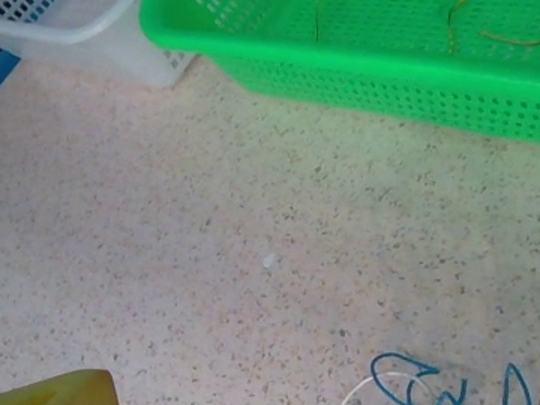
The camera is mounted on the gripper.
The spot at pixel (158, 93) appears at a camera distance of 528 millimeters.
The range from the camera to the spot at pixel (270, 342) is 339 millimeters.
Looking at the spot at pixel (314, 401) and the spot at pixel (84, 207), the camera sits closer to the spot at pixel (314, 401).
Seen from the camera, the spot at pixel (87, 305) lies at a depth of 425 millimeters.
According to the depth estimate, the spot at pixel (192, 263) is 400 millimeters from the camera.
